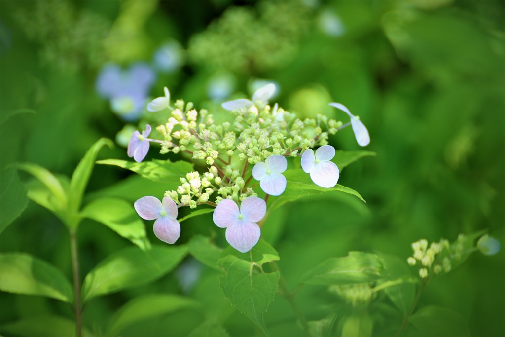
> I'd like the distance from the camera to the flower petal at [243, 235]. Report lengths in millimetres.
241 millimetres
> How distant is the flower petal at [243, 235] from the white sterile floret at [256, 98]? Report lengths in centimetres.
7 centimetres
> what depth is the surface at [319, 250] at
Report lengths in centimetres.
39 centimetres
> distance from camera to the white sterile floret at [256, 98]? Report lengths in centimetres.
28 centimetres
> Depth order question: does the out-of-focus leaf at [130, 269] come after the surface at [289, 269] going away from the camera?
no
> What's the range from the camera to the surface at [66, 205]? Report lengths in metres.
0.31 metres
